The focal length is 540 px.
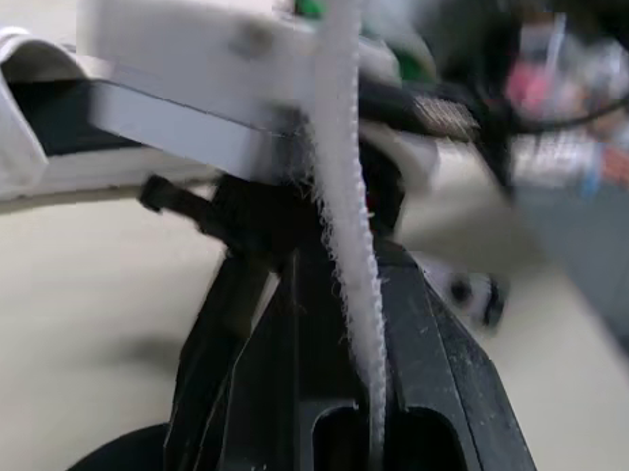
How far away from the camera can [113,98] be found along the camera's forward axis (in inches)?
4.23

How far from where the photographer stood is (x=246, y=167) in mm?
102

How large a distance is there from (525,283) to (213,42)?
18.2cm

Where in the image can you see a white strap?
[336,128]

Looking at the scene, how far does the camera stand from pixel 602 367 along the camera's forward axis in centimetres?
19.9

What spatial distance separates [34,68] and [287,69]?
0.884 ft

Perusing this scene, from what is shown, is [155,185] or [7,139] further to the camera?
[7,139]

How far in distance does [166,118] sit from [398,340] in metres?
0.067

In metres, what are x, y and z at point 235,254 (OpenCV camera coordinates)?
(-0.022, 0.005, 0.151)

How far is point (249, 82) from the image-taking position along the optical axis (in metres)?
0.095

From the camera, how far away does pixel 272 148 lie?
0.101 m

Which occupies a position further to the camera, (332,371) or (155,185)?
(155,185)

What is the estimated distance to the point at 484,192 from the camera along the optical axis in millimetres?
279

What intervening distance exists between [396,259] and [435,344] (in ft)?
0.054

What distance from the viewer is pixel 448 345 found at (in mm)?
66

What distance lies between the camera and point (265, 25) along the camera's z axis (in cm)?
9.7

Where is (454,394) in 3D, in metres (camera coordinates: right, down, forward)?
(0.016, 0.018, 0.061)
